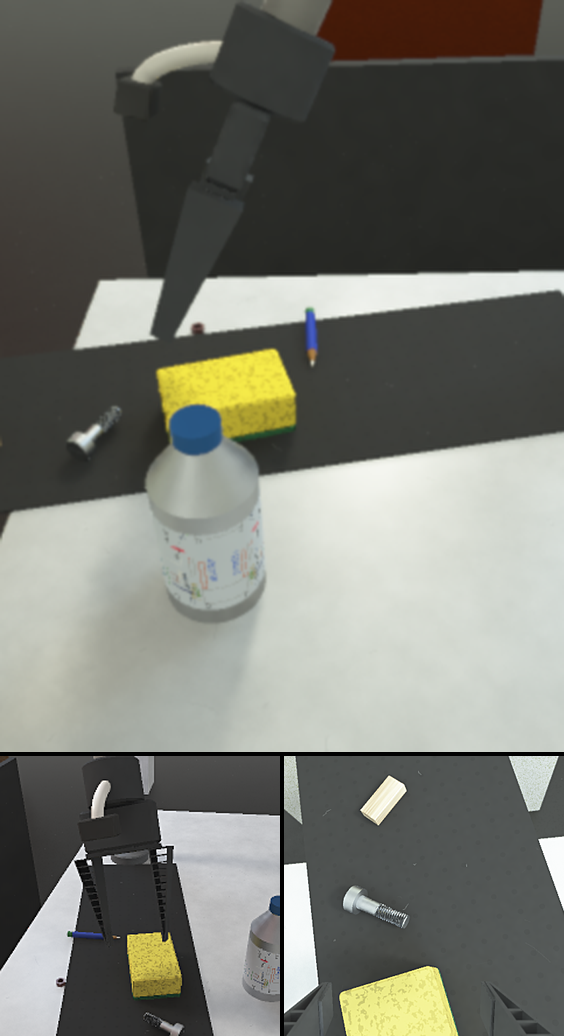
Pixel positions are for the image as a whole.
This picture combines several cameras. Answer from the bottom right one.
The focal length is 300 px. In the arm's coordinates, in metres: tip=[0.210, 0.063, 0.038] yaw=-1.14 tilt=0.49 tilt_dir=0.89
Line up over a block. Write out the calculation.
Block: at (383, 800)
Going straight down, the gripper lands at: (424, 993)
Error right in the image: about -0.040 m
Error up in the image: about 0.164 m
Image right, in the arm's axes = (cos(yaw), sin(yaw)) = (cos(-1.14), sin(-1.14)) = (0.418, -0.909)
Image up, in the arm's axes = (-sin(yaw), cos(yaw)) = (0.909, 0.418)
Move = error right * image right + error up * image up = -0.040 * (0.418, -0.909) + 0.164 * (0.909, 0.418) = (0.132, 0.105) m
Target = tip + move = (0.210, 0.063) + (0.132, 0.105) = (0.342, 0.168) m
Distance to move = sqrt(0.132^2 + 0.105^2) = 0.169 m
Lined up to begin with (within 0.02 m)? 0.169 >= 0.02, so no
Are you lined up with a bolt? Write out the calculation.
Bolt: at (360, 902)
Going straight down, the gripper lands at: (424, 993)
Error right in the image: about -0.055 m
Error up in the image: about 0.069 m
Image right, in the arm's axes = (cos(yaw), sin(yaw)) = (cos(-1.14), sin(-1.14)) = (0.418, -0.909)
Image up, in the arm's axes = (-sin(yaw), cos(yaw)) = (0.909, 0.418)
Move = error right * image right + error up * image up = -0.055 * (0.418, -0.909) + 0.069 * (0.909, 0.418) = (0.040, 0.079) m
Target = tip + move = (0.210, 0.063) + (0.040, 0.079) = (0.250, 0.142) m
Distance to move = sqrt(0.040^2 + 0.079^2) = 0.089 m
Lined up (within 0.02 m)? 0.089 >= 0.02, so no
